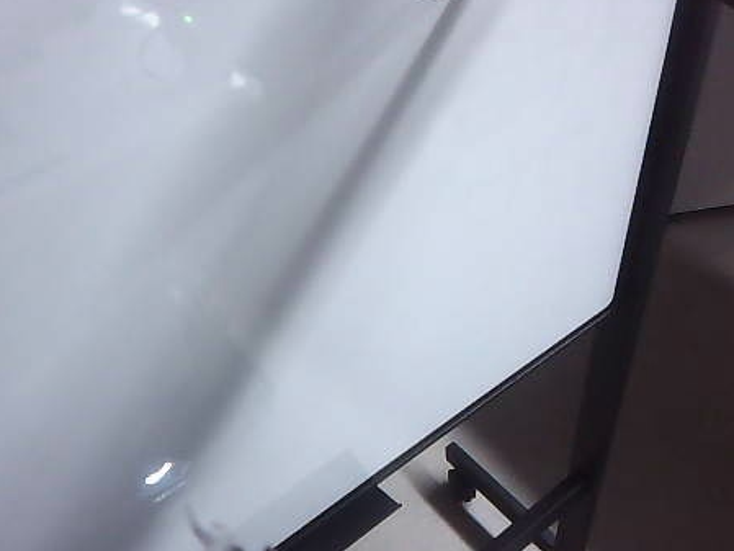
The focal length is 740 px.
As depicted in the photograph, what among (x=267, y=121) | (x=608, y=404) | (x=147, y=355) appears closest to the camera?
(x=267, y=121)

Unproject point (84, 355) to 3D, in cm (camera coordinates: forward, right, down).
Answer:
(37.5, -14.6, 4.1)

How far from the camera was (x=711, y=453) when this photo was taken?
1406 mm

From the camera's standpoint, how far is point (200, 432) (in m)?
0.464

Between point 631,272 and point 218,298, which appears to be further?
point 631,272

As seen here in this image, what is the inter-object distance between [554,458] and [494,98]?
1.080 m

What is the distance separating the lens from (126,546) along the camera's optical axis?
475 millimetres

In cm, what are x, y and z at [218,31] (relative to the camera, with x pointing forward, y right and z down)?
(33.2, -6.7, -11.0)

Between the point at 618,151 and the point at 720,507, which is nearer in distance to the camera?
the point at 618,151

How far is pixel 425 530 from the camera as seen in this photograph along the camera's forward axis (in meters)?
1.330

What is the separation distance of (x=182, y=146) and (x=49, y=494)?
0.705ft

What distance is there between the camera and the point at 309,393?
517mm

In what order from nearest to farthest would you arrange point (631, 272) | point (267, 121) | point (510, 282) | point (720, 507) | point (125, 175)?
1. point (125, 175)
2. point (267, 121)
3. point (510, 282)
4. point (631, 272)
5. point (720, 507)

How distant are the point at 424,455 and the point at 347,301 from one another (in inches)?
39.84

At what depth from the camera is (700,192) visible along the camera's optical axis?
1.850 meters

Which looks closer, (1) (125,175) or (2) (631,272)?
(1) (125,175)

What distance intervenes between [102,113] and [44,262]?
7.4 centimetres

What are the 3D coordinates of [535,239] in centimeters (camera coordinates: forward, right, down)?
(60.8, 13.5, -2.9)

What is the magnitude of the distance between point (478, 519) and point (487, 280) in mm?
861

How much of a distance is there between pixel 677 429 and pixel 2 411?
135.3 cm

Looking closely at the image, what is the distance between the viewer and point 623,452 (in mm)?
1425

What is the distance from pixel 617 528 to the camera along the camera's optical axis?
1.313 m

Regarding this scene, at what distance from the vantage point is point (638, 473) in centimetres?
138.7
